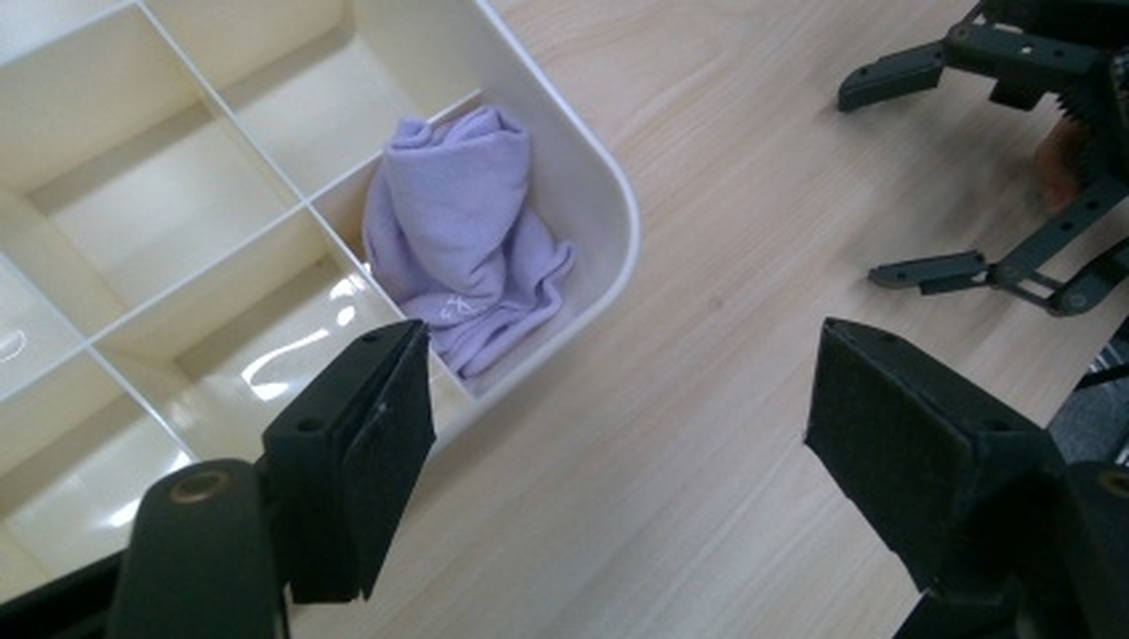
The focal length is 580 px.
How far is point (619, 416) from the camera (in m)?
0.21
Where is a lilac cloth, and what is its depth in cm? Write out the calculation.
Pixel: (472, 264)
Opposite edges: (419, 124), (507, 350)
Span in the image = sqrt((507 - 419)^2 + (350 - 124)^2) = 243 px
True span ≈ 6.4 cm
Depth = focal length * true span / span in the image = 580 * 6.4 / 243 = 15.3 cm
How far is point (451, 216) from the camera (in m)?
0.15
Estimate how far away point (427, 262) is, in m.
0.16
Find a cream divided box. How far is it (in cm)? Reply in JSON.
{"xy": [134, 326], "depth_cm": 13.4}
